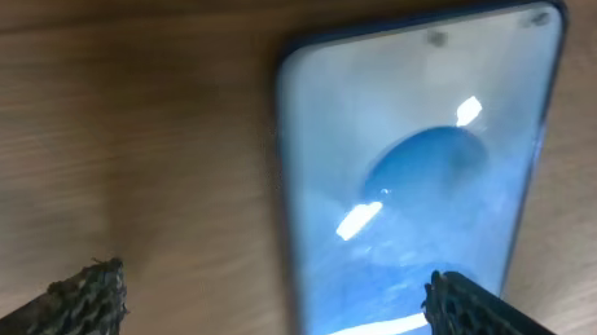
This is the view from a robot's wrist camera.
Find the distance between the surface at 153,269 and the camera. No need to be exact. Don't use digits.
Four inches

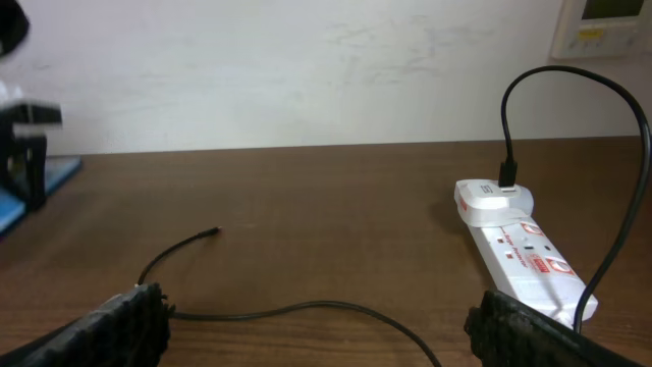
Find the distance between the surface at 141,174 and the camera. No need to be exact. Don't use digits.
Twenty-three inches

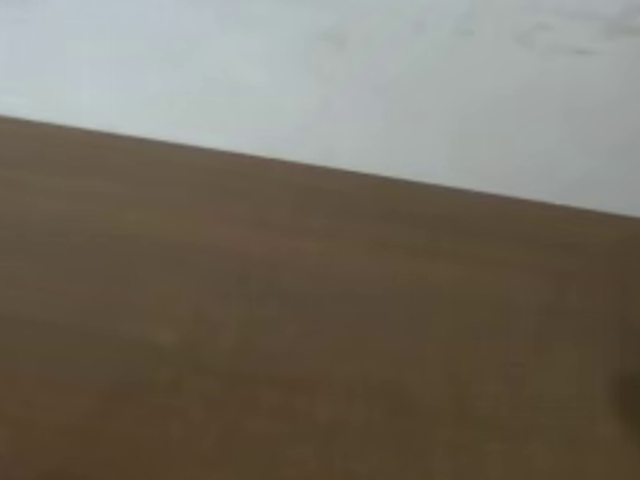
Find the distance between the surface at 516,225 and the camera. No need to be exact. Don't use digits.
Twenty-three inches

